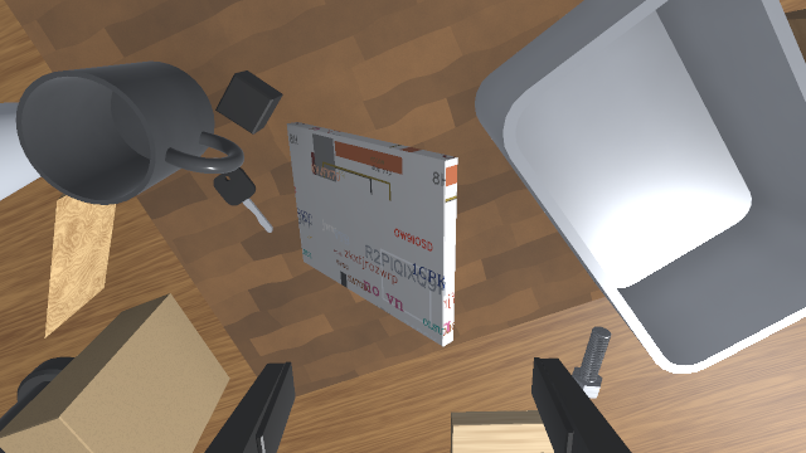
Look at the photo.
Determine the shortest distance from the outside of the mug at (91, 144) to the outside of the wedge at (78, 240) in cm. 2.0 cm
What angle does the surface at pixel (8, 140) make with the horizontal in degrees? 83 degrees
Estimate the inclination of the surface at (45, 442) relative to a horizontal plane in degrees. 0 degrees
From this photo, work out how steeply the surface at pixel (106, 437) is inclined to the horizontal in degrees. 90 degrees
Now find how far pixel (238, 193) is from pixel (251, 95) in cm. 8.6 cm
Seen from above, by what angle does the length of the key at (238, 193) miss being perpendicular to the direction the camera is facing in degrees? 58 degrees
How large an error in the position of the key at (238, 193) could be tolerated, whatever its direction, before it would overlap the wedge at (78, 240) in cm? 7.2 cm
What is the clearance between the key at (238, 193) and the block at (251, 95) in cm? 3.8 cm
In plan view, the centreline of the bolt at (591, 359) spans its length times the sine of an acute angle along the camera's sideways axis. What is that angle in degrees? 5 degrees
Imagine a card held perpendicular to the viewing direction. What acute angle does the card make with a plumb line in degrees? 67 degrees
